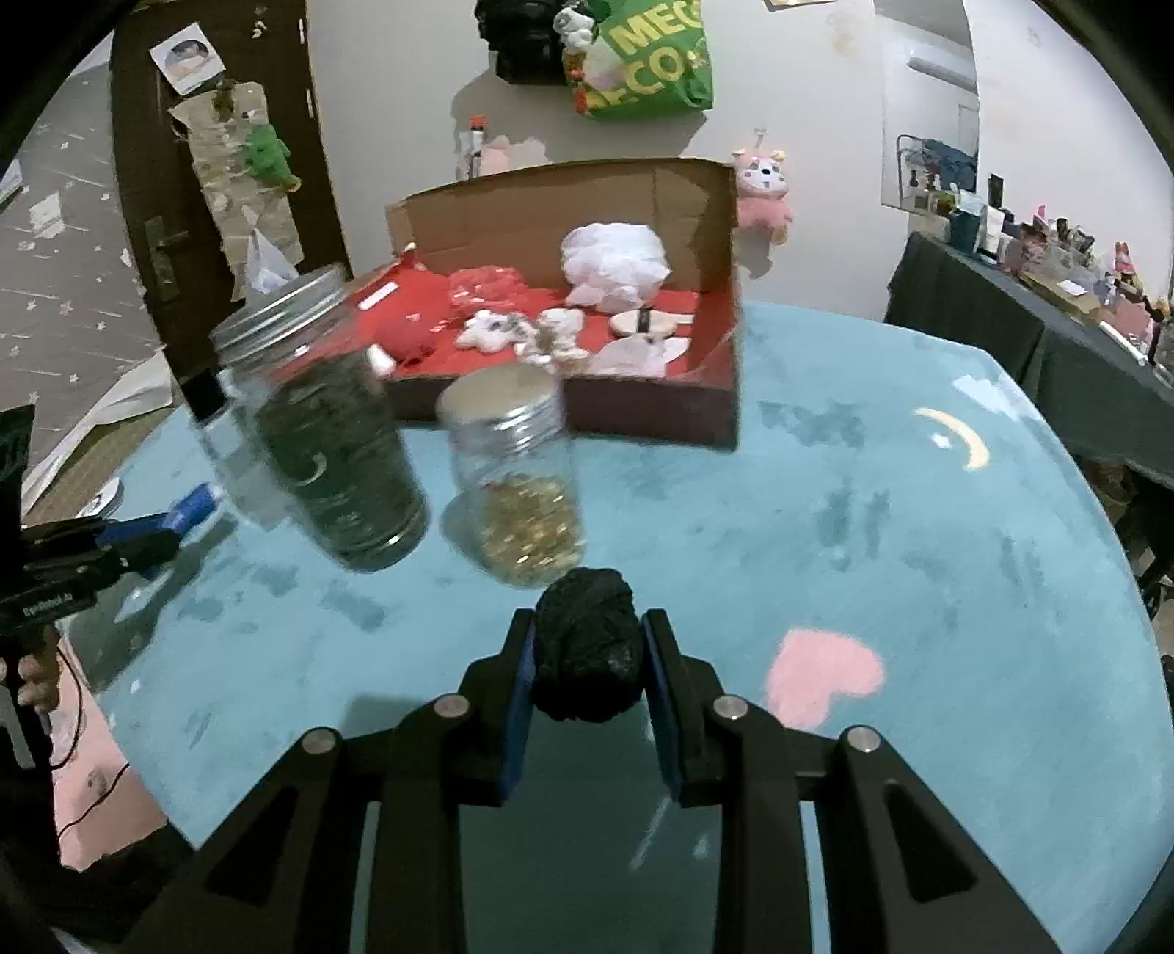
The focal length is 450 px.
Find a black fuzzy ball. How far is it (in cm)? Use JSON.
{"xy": [585, 657], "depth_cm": 9.4}
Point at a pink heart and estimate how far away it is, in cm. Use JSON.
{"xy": [826, 676], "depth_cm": 13.5}
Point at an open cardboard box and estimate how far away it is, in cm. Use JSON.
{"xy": [661, 412], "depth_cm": 21.6}
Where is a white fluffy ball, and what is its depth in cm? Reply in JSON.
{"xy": [615, 265], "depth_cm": 33.5}
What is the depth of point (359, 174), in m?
1.063
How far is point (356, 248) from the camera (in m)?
1.284
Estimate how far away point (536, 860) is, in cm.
10.3
